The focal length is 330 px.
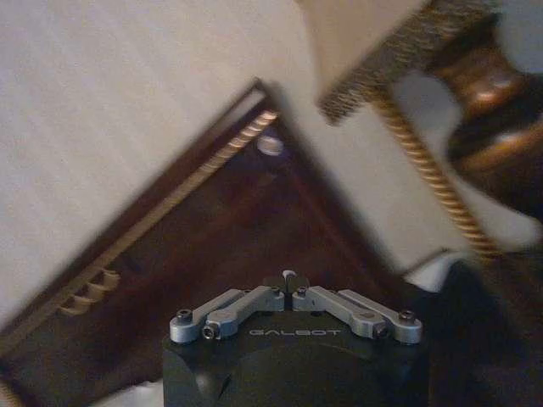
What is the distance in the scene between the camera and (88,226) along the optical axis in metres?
1.171

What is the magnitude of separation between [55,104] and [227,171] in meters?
0.669

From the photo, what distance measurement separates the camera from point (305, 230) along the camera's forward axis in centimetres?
92.6

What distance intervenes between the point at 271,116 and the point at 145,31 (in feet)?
1.550

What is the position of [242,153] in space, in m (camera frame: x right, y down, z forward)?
(-0.070, -0.142, 0.901)

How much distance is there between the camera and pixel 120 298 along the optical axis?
3.596ft

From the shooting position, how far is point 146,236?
40.76 inches

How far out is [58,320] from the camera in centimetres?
118.6

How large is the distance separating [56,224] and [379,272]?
114.1cm

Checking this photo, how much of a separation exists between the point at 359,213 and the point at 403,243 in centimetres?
15.8

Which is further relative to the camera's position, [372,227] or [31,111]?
[31,111]

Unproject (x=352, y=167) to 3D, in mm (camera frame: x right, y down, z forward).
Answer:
(238, -108, 937)

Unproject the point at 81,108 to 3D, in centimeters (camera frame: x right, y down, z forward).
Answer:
(-61.2, -31.9, 107.7)

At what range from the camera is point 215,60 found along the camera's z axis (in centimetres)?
92.9

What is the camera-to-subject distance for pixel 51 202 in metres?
1.199

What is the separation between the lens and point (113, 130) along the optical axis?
106.8 centimetres

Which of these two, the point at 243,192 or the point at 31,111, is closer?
the point at 243,192

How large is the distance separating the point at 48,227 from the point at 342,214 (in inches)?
42.22

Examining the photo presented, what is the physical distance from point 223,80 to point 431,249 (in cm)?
76.4

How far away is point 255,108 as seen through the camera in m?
0.855
